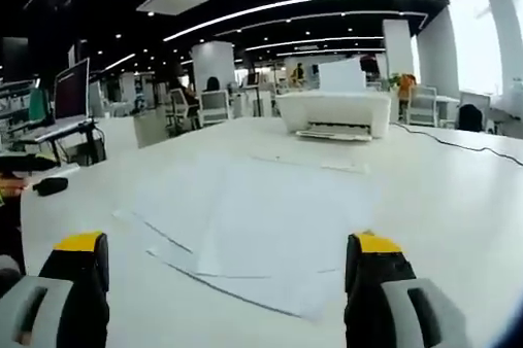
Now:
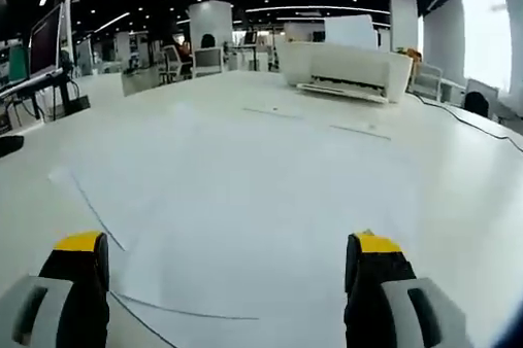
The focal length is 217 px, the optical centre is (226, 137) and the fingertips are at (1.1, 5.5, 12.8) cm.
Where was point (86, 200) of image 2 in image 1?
[157, 231]
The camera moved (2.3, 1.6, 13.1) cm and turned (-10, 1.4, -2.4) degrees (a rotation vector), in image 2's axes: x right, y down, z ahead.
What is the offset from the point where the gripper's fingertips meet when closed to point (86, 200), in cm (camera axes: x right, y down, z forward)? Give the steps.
In image 1: (157, 231)
Lens distortion: too large to triangulate
Depth by eye ≈ 19.0 cm
Right of the camera ≈ -15.0 cm
Down from the camera ≈ 6.7 cm
Offset = (right, down, depth) - fingertips = (-15.0, 6.7, 19.0) - (1.1, 5.5, 12.8) = (-16.1, 1.2, 6.2) cm
Between the fingers? no
